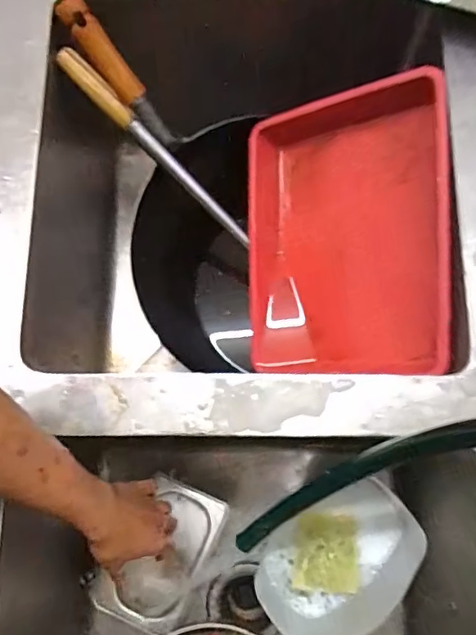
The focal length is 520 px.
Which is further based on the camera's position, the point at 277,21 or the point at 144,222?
the point at 144,222

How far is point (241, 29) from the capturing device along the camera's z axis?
64.6cm

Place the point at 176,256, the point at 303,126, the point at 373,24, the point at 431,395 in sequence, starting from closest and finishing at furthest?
the point at 431,395, the point at 373,24, the point at 303,126, the point at 176,256

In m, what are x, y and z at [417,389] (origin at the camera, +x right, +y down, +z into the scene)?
(0.177, 0.071, 0.509)

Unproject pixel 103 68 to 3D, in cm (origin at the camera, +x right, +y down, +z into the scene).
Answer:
(-16.0, -29.7, 63.9)

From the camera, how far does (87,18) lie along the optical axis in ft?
2.053

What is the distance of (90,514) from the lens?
0.489 metres

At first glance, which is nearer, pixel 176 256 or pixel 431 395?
pixel 431 395

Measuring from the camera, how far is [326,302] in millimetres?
714

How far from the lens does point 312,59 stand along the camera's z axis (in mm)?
670

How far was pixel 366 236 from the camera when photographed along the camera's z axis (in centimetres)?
68.1

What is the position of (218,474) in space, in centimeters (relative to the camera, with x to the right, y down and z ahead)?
(-2.9, 23.9, 79.0)

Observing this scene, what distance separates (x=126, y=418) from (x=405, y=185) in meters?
0.426

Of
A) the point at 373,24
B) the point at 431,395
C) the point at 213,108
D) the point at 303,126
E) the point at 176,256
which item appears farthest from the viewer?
the point at 176,256

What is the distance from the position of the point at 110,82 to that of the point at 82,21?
6.8 cm

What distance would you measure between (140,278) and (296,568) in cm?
49.4

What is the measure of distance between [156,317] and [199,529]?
35.7 cm

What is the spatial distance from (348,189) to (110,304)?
16.36 inches

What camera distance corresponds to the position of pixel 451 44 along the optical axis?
1.970 ft

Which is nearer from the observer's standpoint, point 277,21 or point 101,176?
point 277,21

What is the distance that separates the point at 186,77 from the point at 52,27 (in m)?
0.174

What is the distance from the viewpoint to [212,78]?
0.713 metres

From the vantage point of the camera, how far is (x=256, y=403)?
0.503 m
